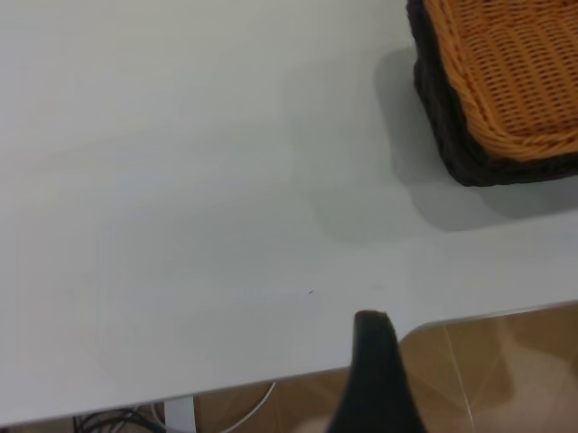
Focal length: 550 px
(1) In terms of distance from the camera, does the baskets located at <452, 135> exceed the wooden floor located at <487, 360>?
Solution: No.
